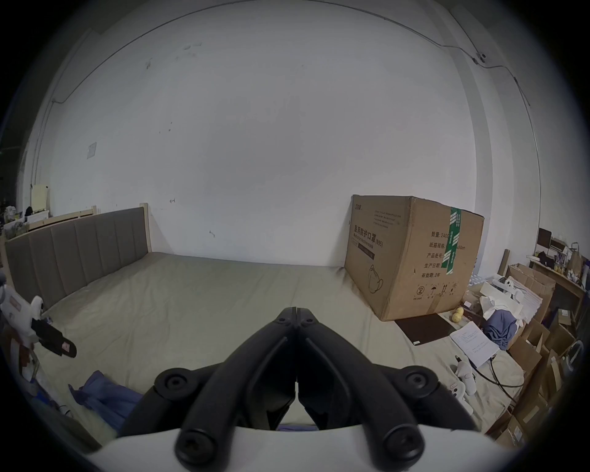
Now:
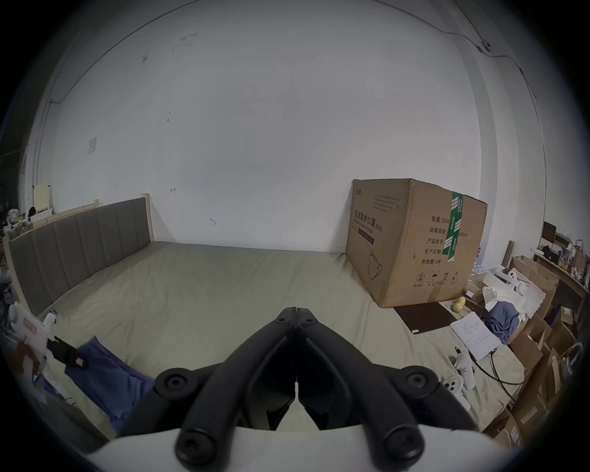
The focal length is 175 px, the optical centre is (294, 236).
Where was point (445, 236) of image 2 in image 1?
[444, 250]
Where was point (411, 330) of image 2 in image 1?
[412, 341]
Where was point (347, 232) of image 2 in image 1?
[346, 246]
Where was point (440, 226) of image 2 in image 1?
[439, 241]
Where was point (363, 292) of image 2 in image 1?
[364, 306]
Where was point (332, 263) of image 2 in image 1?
[332, 277]
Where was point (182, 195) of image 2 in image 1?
[181, 206]
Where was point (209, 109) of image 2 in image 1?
[212, 120]
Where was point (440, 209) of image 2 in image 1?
[439, 224]
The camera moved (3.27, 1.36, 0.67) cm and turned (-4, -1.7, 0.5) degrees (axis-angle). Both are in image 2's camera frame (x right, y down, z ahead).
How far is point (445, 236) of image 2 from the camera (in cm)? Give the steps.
Match in image 1: (444, 250)
Lens distortion: too large to triangulate
Estimated depth ~ 51.7 cm
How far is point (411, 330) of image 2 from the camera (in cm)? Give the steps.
Match in image 1: (412, 341)
Lens distortion: too large to triangulate
Estimated depth ~ 46.6 cm
